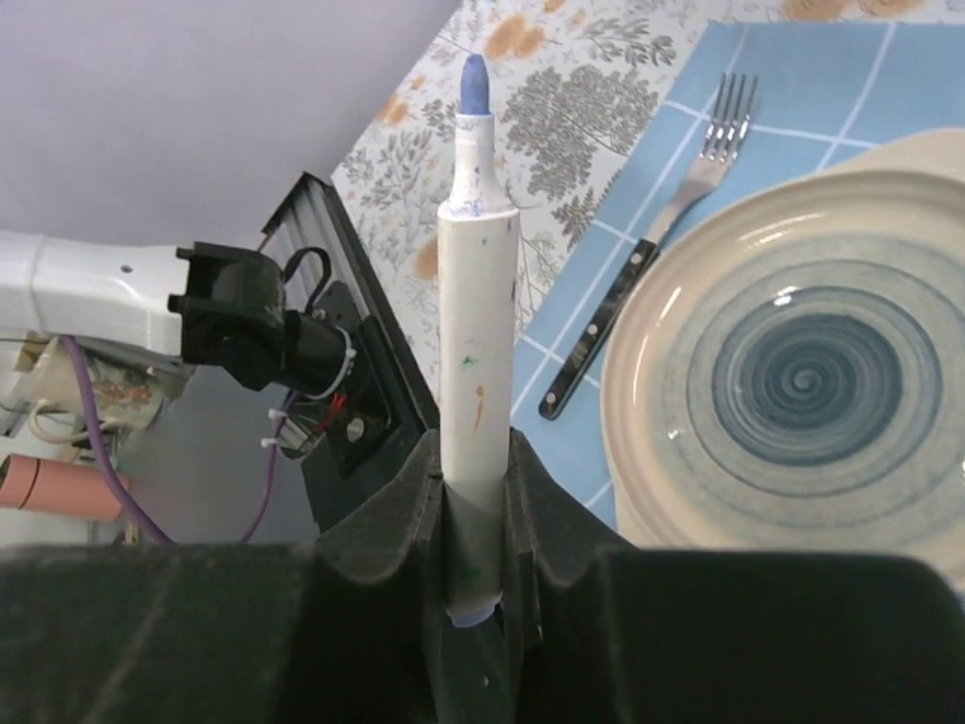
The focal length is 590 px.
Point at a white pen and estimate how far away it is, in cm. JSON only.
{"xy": [477, 214], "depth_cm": 8.8}
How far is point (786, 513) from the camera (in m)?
0.239
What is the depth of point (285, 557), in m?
0.035
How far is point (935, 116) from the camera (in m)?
0.258
